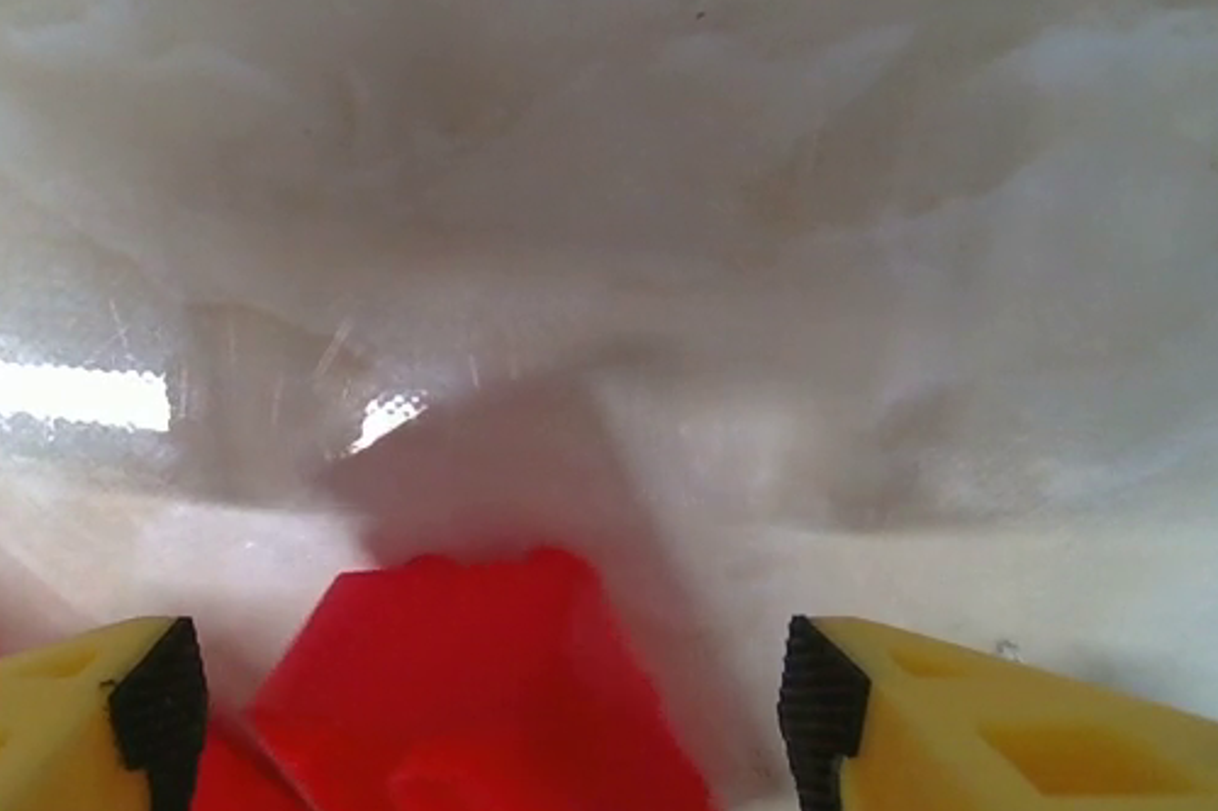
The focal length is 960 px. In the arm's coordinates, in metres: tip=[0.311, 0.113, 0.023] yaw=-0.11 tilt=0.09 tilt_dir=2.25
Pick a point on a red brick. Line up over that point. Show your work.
Red brick: at (466, 744)
Where the gripper would land: (496, 664)
Gap right in the picture: about -0.002 m
Gap up in the picture: about 0.000 m
Picture right, in the arm's axes = (cos(yaw), sin(yaw)) = (cos(-0.11), sin(-0.11)) = (0.994, -0.110)
Picture up, in the arm's axes = (-sin(yaw), cos(yaw)) = (0.110, 0.994)
Move = gap right * picture right + gap up * picture up = -0.002 * (0.994, -0.110) + 0.000 * (0.110, 0.994) = (-0.002, 0.000) m
Goal = tip + move = (0.311, 0.113) + (-0.002, 0.000) = (0.309, 0.113) m
Length of the move = sqrt((-0.002)^2 + 0.000^2) = 0.002 m
Lined up to begin with (within 0.02 m)? 0.002 < 0.02, so yes
